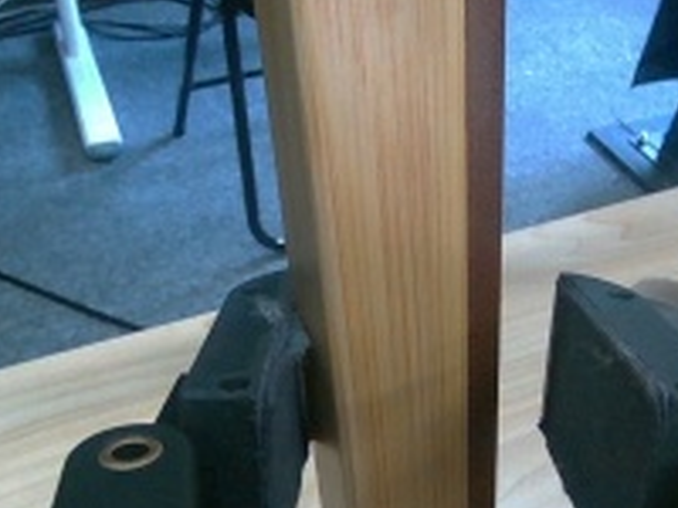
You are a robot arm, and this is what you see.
which is nearer, pixel [255, 347] or pixel [642, 208] Answer: Pixel [255, 347]
If I'm looking through this camera, how far away is pixel [150, 475]? Answer: About 6.7 centimeters
Estimate how far from the lens pixel [662, 289] is. Answer: About 40.0 centimeters
What's the 3D distance pixel [642, 208] to pixel [144, 201]? Answer: About 103.5 centimeters
For this image, is the camera closer to pixel [194, 404] or not, when compared with pixel [144, 201]? Answer: Yes
Need depth of pixel [269, 343] from the camera. Answer: About 8.5 centimeters
What's the distance between pixel [269, 343] and pixel [194, 404]? Answer: About 1.3 centimeters
distance pixel [662, 289] and pixel [150, 475] Answer: About 38.6 centimeters
